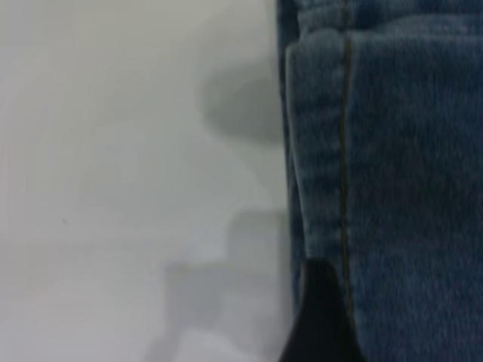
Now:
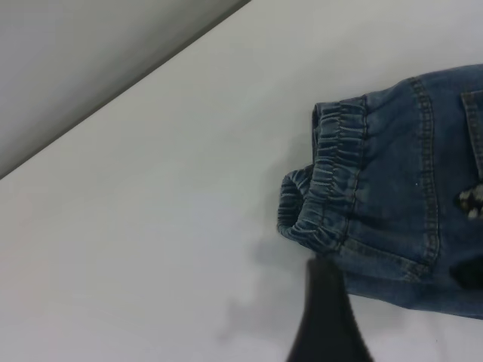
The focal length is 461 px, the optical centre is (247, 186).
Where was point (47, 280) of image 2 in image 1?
out of view
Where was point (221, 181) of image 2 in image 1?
out of view
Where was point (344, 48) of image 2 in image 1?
out of view
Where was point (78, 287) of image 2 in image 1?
out of view
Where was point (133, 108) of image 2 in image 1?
out of view
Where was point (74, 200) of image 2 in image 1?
out of view
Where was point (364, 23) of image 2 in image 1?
out of view
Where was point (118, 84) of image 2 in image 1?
out of view
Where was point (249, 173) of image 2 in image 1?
out of view
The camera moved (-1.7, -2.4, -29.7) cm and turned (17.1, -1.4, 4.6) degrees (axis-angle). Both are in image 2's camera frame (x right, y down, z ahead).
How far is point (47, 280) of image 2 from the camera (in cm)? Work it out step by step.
Same point in image 1: out of view, so can't triangulate
Estimated depth ≈ 48.6 cm
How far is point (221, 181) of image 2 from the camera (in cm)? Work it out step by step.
Same point in image 1: out of view, so can't triangulate
Estimated depth ≈ 47.4 cm
